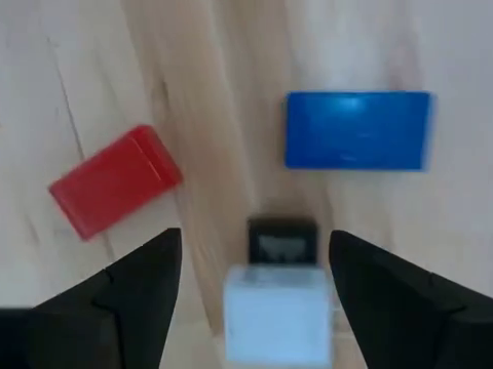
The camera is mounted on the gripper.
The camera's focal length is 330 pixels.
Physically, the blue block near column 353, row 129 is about 6 cm in length.
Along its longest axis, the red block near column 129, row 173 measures 6 cm.
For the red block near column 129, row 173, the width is 3 cm.
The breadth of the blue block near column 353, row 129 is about 3 cm.
